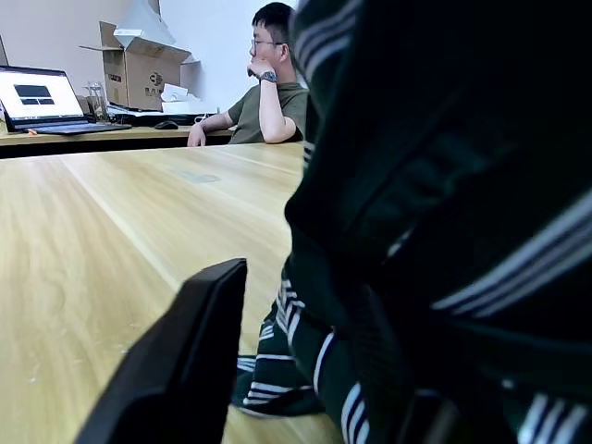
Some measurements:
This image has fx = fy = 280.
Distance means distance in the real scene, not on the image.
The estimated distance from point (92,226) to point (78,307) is 16.1 cm.
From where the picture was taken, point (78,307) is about 20.8 cm away.
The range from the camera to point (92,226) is 33.2 cm.
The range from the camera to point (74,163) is 61.5 cm.
